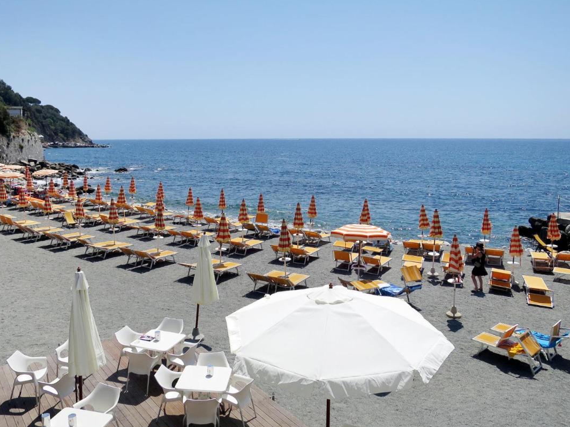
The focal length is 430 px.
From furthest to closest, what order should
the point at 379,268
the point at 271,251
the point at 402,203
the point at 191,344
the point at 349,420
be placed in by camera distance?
1. the point at 402,203
2. the point at 271,251
3. the point at 379,268
4. the point at 191,344
5. the point at 349,420

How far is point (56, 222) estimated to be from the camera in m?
22.5

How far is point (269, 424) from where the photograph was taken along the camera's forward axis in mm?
6262

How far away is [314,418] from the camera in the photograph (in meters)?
6.77

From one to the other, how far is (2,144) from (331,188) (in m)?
42.5

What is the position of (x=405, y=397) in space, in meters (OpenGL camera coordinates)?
(2.08, -3.18, -7.45)

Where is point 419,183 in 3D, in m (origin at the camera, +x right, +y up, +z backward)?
(19.02, 4.20, -61.03)

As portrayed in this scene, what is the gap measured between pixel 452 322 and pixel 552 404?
3.52 m

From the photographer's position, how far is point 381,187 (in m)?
56.6

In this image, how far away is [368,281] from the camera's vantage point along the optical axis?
504 inches

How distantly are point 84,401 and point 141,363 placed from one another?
1.43 m

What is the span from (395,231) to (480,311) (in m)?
17.5

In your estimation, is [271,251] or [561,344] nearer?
[561,344]

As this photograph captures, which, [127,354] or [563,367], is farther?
[563,367]

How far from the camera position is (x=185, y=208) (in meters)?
36.9

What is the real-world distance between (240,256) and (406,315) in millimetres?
12579

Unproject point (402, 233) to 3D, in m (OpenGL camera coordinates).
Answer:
(7.68, -1.32, -28.34)

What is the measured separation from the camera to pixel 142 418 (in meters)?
6.27

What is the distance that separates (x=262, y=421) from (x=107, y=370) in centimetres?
312

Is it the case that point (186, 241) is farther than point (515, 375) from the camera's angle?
Yes

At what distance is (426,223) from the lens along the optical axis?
56.3ft

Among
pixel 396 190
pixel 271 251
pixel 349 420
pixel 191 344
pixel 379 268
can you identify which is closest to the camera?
pixel 349 420

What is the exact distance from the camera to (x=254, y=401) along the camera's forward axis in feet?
22.5
